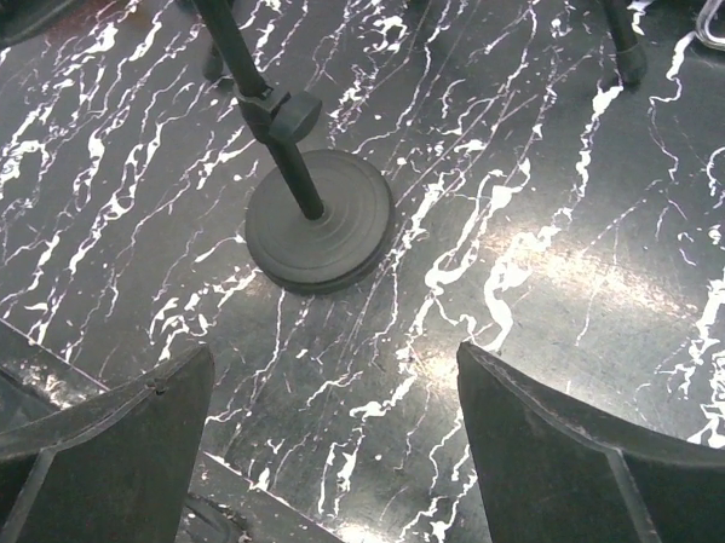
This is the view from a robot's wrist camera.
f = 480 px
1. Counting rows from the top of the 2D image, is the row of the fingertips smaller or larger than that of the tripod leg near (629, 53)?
Larger.
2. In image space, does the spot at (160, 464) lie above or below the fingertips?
Below.
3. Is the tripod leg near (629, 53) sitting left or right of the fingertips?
Right.
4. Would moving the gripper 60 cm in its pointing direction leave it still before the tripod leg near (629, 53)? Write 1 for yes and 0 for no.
0
